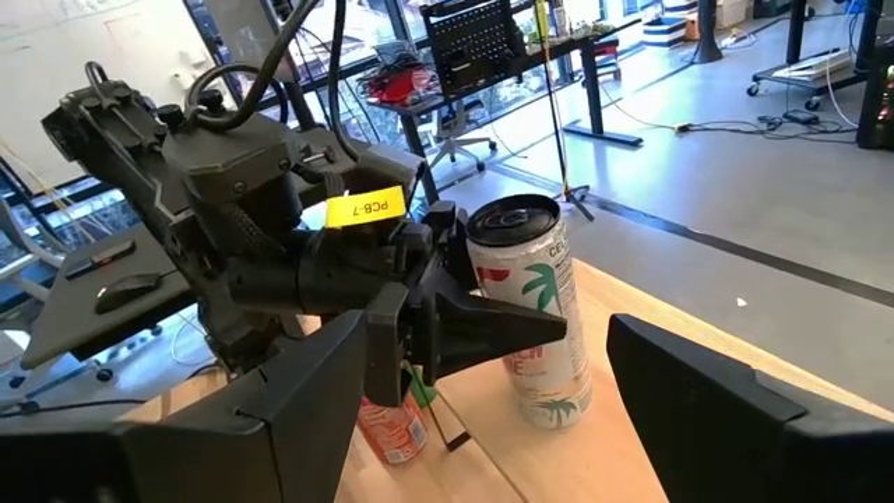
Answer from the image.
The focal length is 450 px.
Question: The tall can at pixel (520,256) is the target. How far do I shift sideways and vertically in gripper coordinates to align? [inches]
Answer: right by 0.9 in / down by 1.1 in

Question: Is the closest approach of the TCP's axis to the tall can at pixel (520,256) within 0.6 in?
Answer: no

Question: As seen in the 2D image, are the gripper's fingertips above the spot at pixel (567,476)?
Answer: yes

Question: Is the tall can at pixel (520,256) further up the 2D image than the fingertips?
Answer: yes

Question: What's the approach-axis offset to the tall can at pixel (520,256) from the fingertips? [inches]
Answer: 4.8 in

